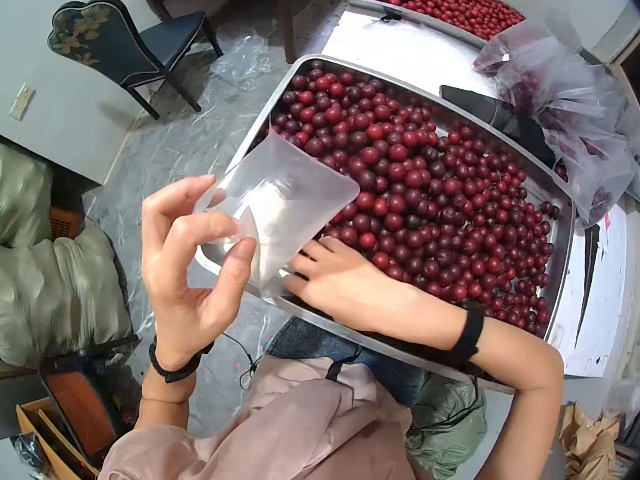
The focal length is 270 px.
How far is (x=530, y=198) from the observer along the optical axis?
39.6 cm

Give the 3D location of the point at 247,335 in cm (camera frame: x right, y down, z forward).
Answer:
(-33.7, 45.6, 117.3)

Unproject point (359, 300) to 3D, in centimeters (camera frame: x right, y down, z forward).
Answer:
(3.7, 5.6, 24.1)

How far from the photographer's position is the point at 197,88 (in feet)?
4.61

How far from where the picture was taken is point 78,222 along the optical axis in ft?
4.03

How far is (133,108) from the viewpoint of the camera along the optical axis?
5.607 feet

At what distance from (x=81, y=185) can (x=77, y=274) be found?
33.73 inches

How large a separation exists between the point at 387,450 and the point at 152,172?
160.8 cm

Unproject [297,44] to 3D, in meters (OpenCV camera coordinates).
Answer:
(-0.111, -1.183, 1.288)

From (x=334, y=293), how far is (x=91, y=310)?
1.34 m

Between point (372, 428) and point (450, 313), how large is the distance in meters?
0.20

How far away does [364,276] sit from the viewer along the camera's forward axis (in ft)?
0.83

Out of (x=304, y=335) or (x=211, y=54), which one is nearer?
(x=304, y=335)

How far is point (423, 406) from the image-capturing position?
0.84m

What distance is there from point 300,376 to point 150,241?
0.41 meters

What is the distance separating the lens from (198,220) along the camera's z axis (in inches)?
5.39

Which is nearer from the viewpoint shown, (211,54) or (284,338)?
(284,338)

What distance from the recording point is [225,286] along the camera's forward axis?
0.17 m

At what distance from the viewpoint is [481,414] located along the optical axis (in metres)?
0.71

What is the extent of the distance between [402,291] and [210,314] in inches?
6.45
